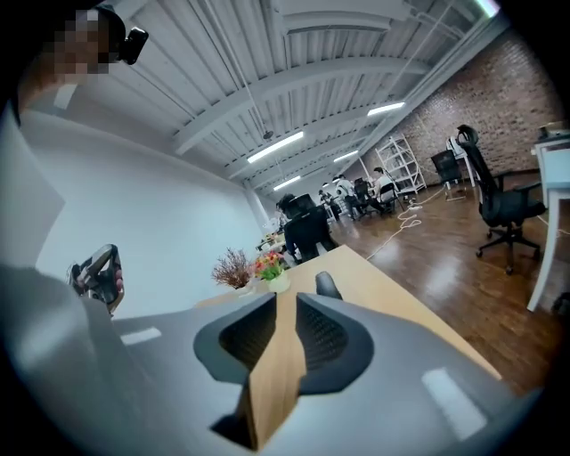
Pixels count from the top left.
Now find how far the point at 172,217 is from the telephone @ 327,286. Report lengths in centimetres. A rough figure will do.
181 centimetres
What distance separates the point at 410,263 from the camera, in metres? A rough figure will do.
1.20 metres
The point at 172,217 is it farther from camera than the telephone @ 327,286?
yes
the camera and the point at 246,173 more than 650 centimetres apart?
no
